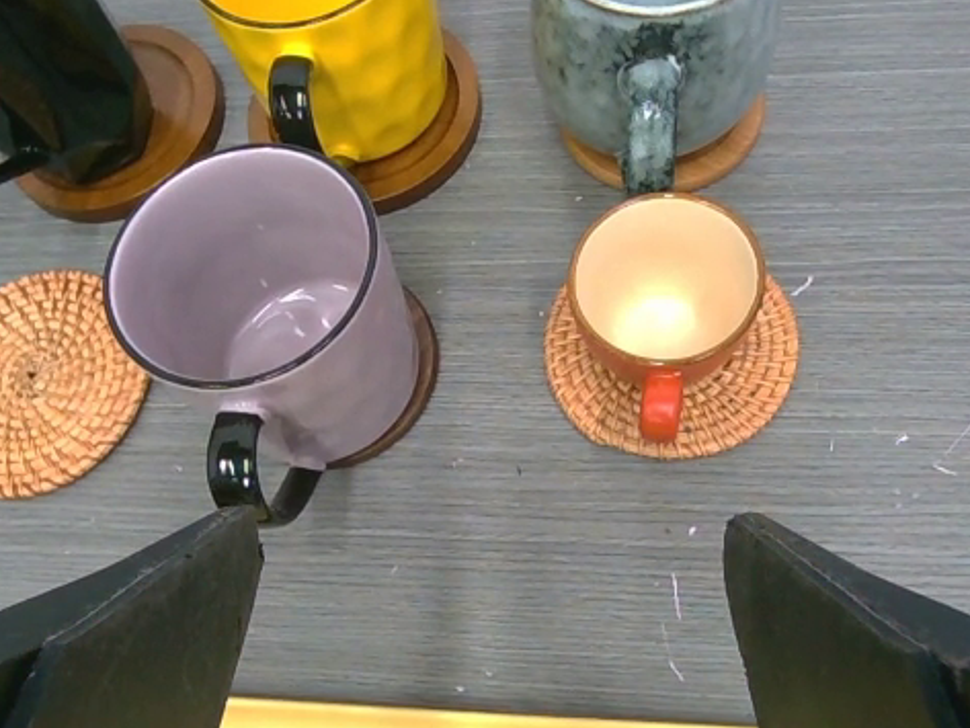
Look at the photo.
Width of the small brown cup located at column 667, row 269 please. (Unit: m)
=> 0.063 m, roughly.
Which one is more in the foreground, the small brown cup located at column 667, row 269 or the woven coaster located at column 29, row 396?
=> The small brown cup.
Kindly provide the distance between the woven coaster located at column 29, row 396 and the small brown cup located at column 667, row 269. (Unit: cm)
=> Estimated: 27.4 cm.
